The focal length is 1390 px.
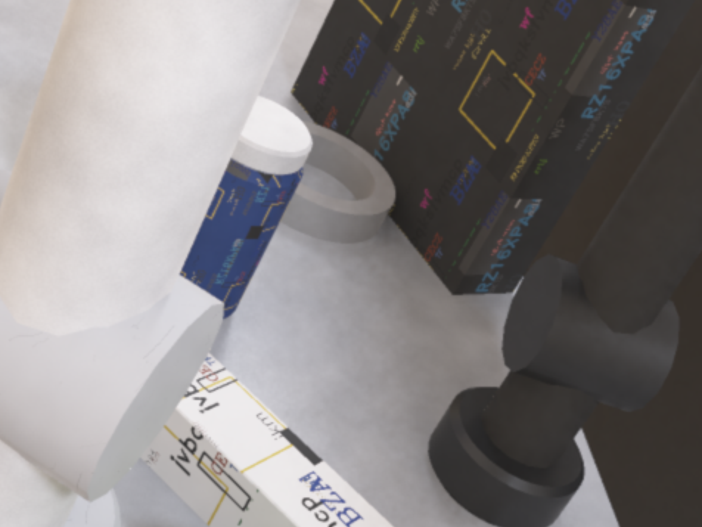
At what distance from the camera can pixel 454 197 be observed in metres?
0.92

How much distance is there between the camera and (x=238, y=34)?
42.0cm

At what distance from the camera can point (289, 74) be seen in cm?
107.8

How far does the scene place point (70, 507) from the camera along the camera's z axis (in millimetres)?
564

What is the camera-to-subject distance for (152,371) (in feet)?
1.58

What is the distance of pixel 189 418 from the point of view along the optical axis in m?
0.65

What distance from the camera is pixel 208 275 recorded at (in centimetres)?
75.2

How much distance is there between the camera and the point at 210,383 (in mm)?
678

